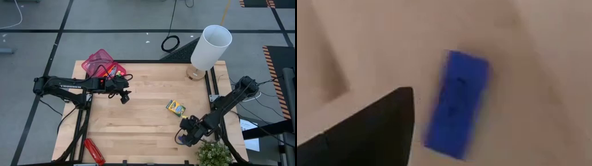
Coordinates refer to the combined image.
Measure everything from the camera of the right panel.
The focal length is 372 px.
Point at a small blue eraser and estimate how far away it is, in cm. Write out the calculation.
Position in the image: (456, 104)
Opposite edges: (443, 154), (471, 55)
Size in pixels = √((471 - 443)² + (154 - 55)²) = 103 px
Real size ≈ 4.9 cm
Depth = focal length · real size / size in pixels = 372 · 4.9 / 103 = 17.7 cm
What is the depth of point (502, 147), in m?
0.172
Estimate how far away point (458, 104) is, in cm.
16.9
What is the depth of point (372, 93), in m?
0.186
